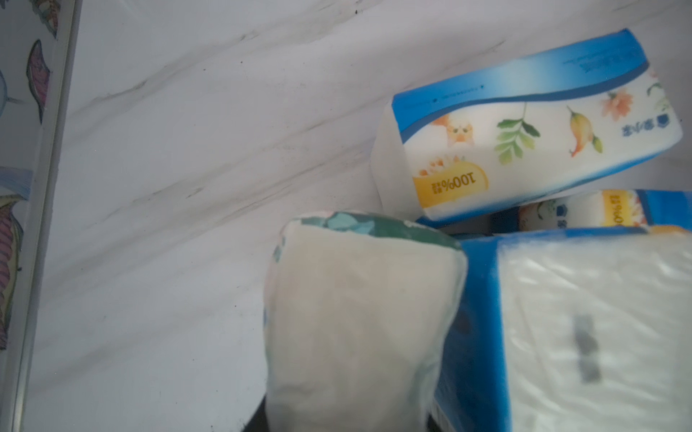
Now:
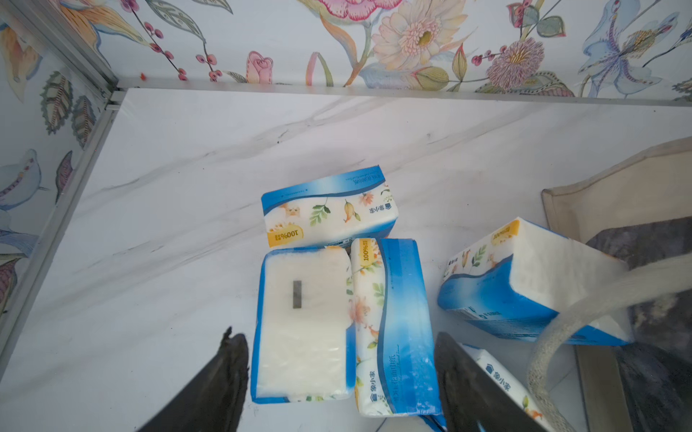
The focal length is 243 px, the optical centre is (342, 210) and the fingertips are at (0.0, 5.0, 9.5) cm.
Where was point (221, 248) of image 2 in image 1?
[288, 192]
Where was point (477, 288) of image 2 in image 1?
out of view
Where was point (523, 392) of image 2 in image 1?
out of view
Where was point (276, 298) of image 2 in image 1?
[539, 353]
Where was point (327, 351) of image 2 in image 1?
out of view
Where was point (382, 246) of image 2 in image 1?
[650, 206]
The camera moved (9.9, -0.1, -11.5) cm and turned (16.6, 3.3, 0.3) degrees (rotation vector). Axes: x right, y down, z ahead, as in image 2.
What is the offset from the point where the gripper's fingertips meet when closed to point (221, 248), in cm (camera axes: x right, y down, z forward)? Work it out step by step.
Match in image 1: (288, 192)
Lens distortion: small
Corrected for the turn = (288, 192) rotated by (-16.6, -3.3, -0.3) degrees = (272, 264)
Parallax in x = 272 − 221 = 51 px
Pixels from centre = 272 − 342 = -70 px
Depth = (focal length × move right − pixels from centre × move ahead) / parallax = (243 × 9.9 − (-70) × (-11.5)) / 51 = (2405.7 − 805) / 51 = 1600.7 / 51 = 31.4 cm
Right of the camera ≈ -15.7 cm
Down from the camera ≈ 4.6 cm
From the fingertips = (right, down, depth) − fingertips = (-15.7, 4.6, 31.4) − (0.0, 5.0, 9.5) = (-15.7, -0.4, 21.9) cm
Between the fingers? no
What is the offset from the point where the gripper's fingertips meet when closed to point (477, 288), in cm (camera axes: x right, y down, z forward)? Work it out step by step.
Match in image 1: out of view, so can't triangulate
Estimated depth ≈ 22.6 cm
Right of the camera ≈ 12.5 cm
Down from the camera ≈ 6.8 cm
From the fingertips = (right, down, depth) − fingertips = (12.5, 6.8, 22.6) − (0.0, 5.0, 9.5) = (12.5, 1.8, 13.1) cm
Between the fingers? no
